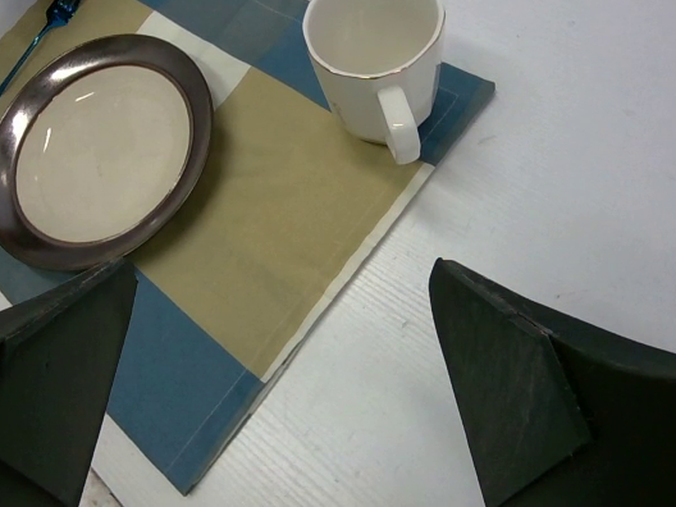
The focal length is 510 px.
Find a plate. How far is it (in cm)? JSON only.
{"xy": [99, 149], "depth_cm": 44.7}
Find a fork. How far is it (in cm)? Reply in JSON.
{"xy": [62, 8], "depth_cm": 53.0}
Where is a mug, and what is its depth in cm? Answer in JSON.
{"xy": [375, 21], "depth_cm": 33.3}
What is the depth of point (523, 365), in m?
0.090
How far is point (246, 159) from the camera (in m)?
0.412
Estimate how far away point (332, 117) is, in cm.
40.6
